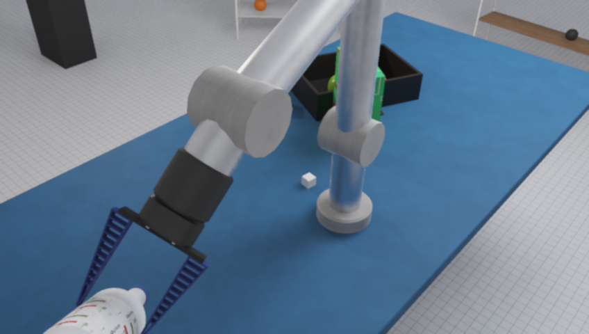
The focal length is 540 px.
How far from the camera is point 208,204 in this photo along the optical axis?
0.598m

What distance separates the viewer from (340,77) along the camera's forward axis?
0.868 metres

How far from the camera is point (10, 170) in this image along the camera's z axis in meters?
2.240

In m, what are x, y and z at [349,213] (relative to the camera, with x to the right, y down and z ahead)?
(0.103, 0.089, 1.021)

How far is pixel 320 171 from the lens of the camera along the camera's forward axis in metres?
1.181

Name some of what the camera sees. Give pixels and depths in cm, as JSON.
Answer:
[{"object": "block", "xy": [308, 180], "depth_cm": 112.1}]

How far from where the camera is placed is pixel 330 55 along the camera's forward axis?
1481 millimetres

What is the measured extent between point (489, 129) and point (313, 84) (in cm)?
47.5

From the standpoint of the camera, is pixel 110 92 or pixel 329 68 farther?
pixel 110 92

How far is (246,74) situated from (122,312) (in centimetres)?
29.8

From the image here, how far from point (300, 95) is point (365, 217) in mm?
492

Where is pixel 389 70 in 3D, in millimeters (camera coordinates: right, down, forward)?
(268, -272, 1529)

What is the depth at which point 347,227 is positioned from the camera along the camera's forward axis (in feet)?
3.327

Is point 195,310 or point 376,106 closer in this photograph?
point 195,310

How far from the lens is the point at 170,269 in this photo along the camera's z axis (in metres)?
0.949

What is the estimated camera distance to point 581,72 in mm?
1584

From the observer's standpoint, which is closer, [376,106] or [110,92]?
[376,106]

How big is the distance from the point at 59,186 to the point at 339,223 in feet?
1.936
